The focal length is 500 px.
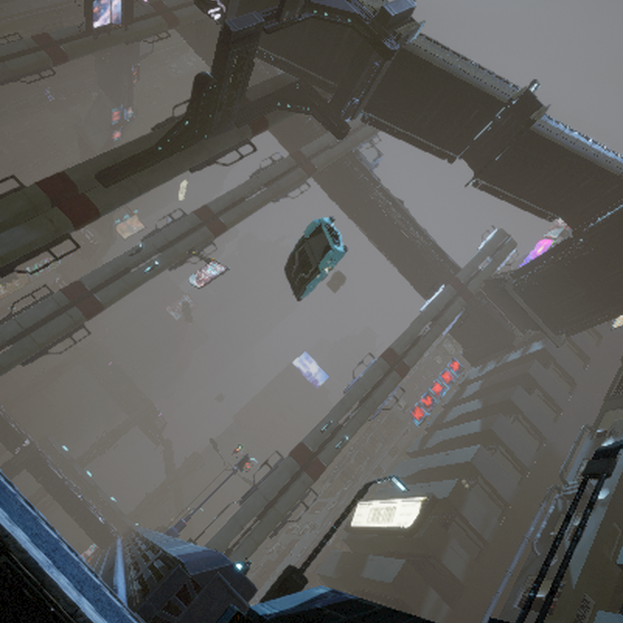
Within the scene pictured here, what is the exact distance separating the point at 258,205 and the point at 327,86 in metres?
11.4

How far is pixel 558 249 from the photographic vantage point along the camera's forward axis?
29089mm

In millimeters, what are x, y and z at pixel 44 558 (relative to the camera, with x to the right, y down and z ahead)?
(-3563, 3341, 7459)

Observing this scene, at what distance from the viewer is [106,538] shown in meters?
55.8

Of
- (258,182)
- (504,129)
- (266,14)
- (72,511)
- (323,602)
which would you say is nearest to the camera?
(323,602)

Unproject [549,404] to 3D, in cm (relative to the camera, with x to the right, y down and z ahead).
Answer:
(1836, 711, 3648)

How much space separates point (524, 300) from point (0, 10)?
203 ft

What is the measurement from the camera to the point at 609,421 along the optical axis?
22.4m

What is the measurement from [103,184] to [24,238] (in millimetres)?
3418

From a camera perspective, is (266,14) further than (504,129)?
No

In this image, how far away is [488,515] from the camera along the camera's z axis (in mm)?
31371

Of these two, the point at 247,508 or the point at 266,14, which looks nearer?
the point at 266,14

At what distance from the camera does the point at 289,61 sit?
24470mm

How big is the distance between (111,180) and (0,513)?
15448 mm

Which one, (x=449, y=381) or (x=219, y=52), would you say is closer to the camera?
(x=219, y=52)

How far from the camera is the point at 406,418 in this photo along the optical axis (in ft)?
209

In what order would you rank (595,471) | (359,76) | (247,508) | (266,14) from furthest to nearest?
(247,508) → (359,76) → (266,14) → (595,471)

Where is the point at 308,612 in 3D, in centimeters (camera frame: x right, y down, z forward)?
(1, 309, 532)

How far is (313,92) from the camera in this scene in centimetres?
2480

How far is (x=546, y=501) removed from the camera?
20.6 metres

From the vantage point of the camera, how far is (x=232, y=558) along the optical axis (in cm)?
2712

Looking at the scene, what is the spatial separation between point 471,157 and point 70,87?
64879mm

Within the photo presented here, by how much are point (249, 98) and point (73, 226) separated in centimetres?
1029
